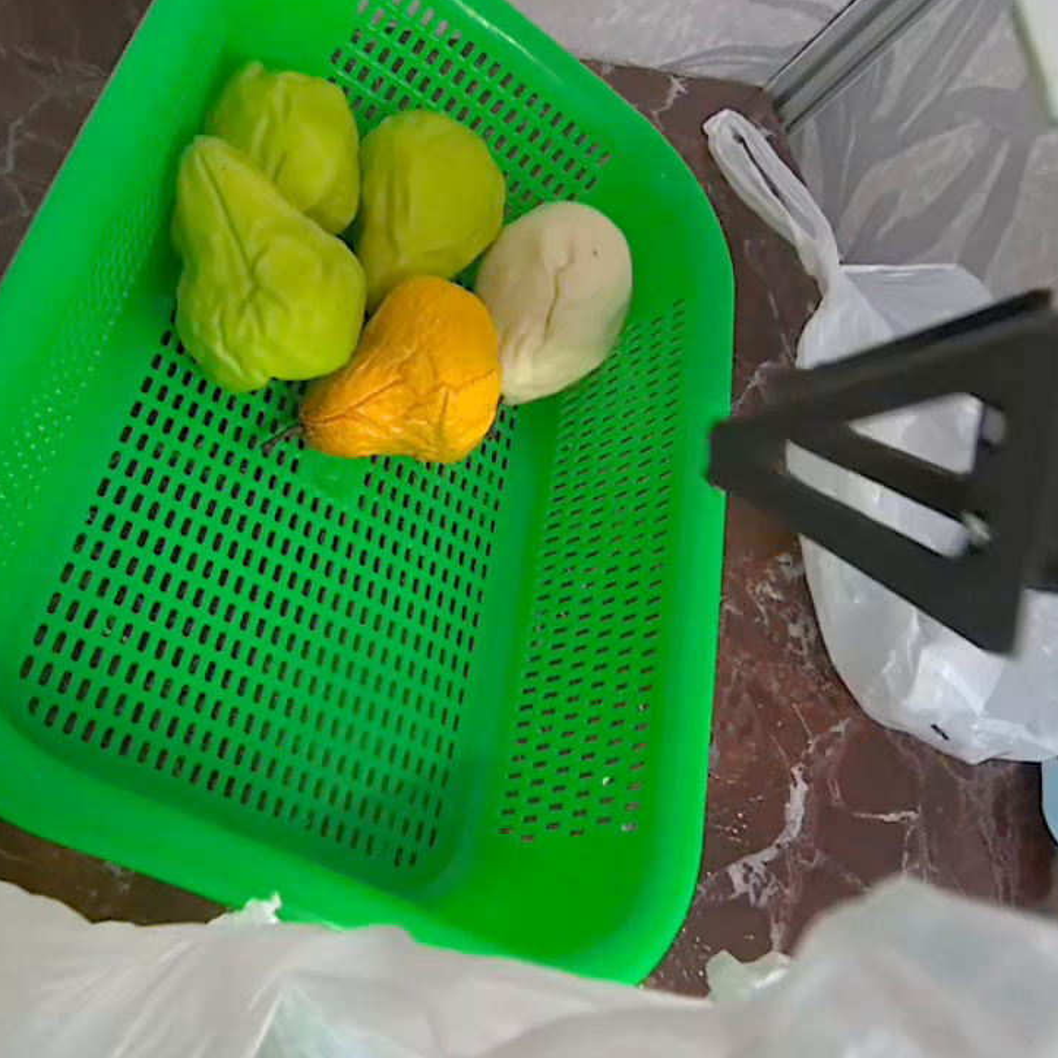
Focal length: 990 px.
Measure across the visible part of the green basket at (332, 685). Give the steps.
Real span ~ 26.7 cm
Edges: (11, 263), (714, 640)
Span in pixels = sqrt((714 - 11)**2 + (640 - 263)**2) = 798 px
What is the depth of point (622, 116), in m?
0.460
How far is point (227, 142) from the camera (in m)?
0.394
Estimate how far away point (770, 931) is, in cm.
47.9
